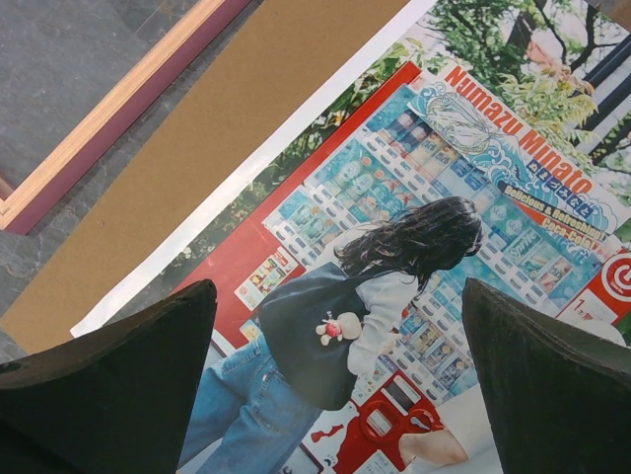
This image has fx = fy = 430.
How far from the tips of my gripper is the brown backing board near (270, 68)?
About 20.6 cm.
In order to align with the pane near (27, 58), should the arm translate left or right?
Left.
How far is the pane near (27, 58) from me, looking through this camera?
About 33.5 cm.
